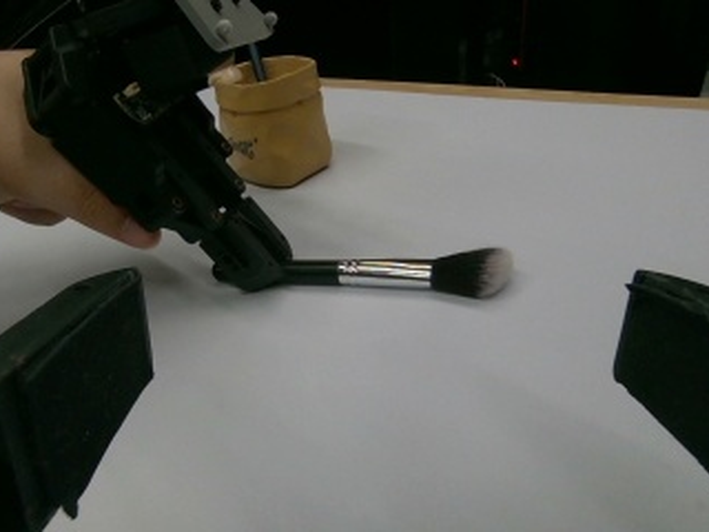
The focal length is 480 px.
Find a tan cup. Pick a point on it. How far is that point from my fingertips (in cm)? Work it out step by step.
Where the fingertips would meet: pixel (376, 294), depth ≈ 11.2 cm
Tan cup: pixel (271, 116), depth ≈ 32.3 cm
Forward = object depth − fingertip depth = 32.3 − 11.2 = 21.1 cm
Right of the fingertips ≈ -5.4 cm
Down from the fingertips ≈ -10.7 cm
Distance = √(forward² + right² + down²) = √(21.1² + (-5.4)² + (-10.7)²) = 24.3 cm
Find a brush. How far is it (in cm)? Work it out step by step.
Position in the image: (468, 273)
Edge pixels: (284, 273), (510, 273)
Span in the image = 510 − 284 = 226 px
True span ≈ 10.9 cm
Distance from the camera = focal length × true span ÷ span in the image = 480 × 10.9 ÷ 226 = 23.2 cm
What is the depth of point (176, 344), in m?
0.226
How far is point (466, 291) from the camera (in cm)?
21.4
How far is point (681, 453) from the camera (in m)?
0.145
